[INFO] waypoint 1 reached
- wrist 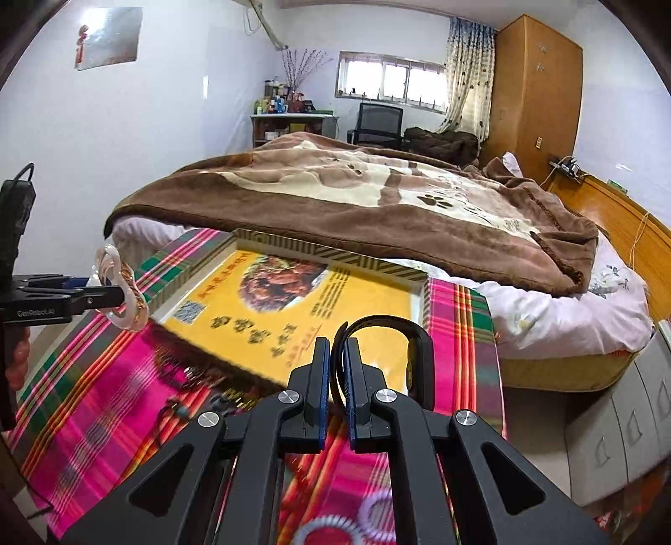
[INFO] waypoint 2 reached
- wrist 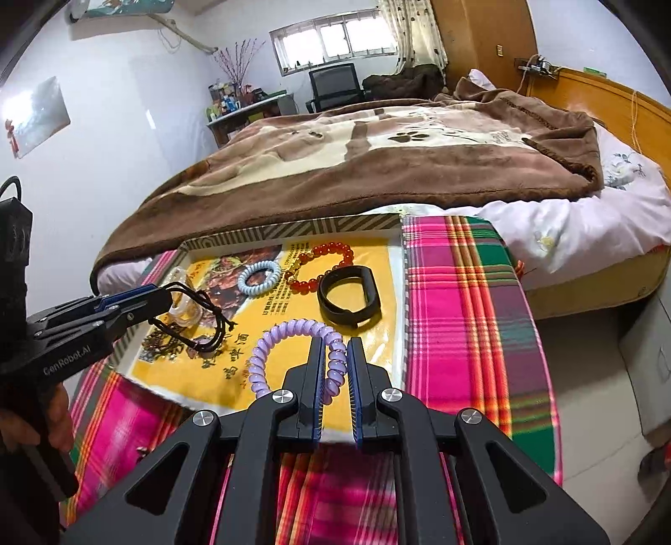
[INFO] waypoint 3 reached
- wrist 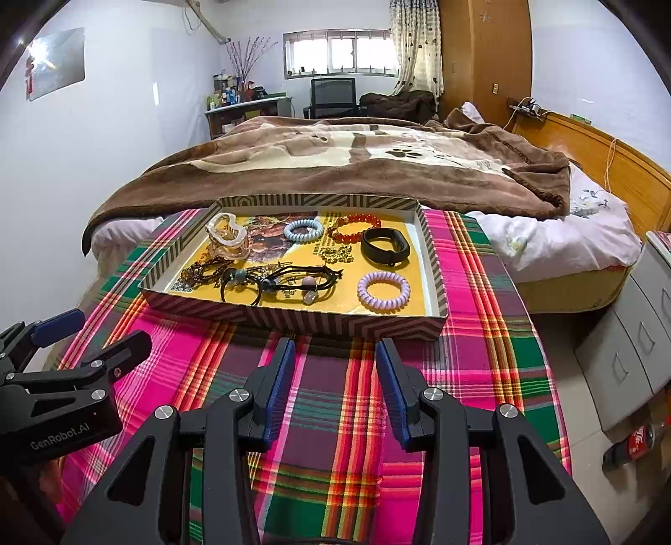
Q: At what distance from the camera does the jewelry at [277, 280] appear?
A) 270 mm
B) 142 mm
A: A
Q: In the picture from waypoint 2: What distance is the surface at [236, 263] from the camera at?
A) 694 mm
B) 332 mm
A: B
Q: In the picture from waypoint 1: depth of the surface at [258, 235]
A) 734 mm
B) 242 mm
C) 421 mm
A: C
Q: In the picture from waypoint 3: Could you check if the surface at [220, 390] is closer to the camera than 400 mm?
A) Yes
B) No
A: A
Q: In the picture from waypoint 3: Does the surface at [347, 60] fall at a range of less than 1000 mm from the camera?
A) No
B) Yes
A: A
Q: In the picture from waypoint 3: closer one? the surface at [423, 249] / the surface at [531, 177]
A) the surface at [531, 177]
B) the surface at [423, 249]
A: B
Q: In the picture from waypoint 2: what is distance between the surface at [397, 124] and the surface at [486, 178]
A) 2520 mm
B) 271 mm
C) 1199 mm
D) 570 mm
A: D
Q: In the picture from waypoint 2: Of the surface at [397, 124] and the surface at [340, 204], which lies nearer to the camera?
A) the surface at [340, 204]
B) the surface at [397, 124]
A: A
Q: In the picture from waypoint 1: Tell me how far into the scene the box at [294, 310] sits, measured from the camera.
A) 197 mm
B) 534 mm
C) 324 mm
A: C
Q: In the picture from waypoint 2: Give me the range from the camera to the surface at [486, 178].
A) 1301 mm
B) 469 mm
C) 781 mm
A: B
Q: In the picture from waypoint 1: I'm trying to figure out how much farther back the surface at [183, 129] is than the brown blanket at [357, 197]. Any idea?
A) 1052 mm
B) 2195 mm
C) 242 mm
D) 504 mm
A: D
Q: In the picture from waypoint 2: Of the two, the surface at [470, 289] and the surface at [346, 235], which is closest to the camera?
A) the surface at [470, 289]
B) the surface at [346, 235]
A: A
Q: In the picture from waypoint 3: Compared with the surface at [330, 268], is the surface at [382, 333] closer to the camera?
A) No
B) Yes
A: B
